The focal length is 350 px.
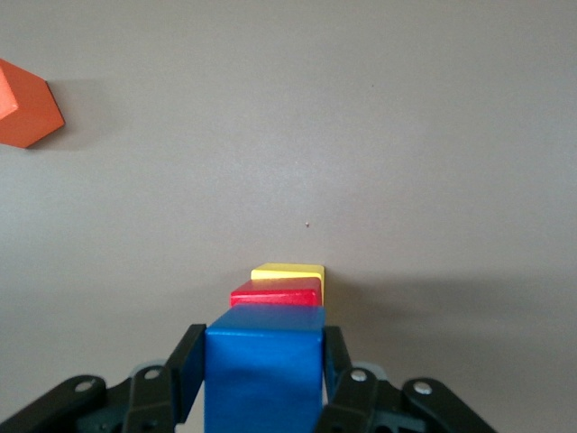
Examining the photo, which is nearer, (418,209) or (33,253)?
(418,209)

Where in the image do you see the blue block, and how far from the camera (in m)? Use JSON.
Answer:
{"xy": [265, 371], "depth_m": 0.135}

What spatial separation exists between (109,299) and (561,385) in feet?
1.24

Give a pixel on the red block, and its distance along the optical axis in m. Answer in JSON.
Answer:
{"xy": [274, 295], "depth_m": 0.187}

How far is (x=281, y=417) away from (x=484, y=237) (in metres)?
0.22

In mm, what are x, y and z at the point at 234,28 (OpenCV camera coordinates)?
(-49, -168, 307)

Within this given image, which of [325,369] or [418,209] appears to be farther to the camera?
[418,209]

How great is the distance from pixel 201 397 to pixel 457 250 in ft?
0.81

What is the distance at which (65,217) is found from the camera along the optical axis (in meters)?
0.33

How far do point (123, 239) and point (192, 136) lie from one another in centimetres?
11.3

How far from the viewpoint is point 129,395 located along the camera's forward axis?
0.350 feet

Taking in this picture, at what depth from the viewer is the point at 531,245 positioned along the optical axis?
0.874 ft

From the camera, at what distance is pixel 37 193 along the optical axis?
0.33 metres

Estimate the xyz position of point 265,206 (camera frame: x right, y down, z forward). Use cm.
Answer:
(-2.2, -1.0, 29.9)

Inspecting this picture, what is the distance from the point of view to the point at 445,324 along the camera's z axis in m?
0.28

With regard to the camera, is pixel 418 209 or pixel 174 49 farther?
pixel 174 49

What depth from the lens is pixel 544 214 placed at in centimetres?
26.6

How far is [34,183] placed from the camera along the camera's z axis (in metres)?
0.33

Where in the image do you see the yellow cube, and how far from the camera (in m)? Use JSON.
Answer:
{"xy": [289, 271], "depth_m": 0.254}

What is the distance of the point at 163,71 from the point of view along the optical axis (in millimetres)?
316
